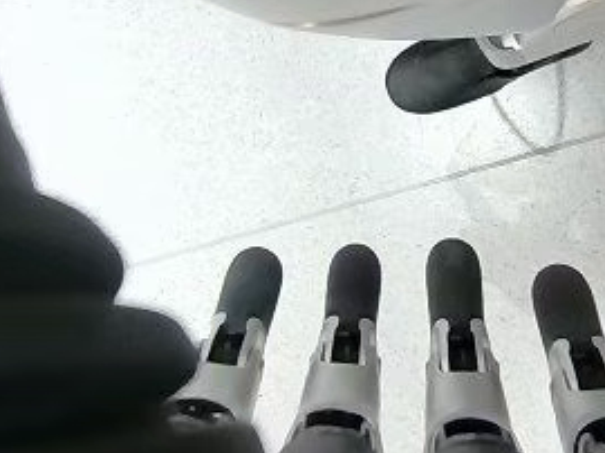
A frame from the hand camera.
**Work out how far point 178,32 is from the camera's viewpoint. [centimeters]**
65.9 cm

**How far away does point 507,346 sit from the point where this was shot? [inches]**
25.8 in

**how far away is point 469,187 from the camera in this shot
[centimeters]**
62.8 cm

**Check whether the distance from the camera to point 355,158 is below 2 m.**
yes

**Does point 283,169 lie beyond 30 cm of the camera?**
yes

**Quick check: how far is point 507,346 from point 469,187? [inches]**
6.5 in

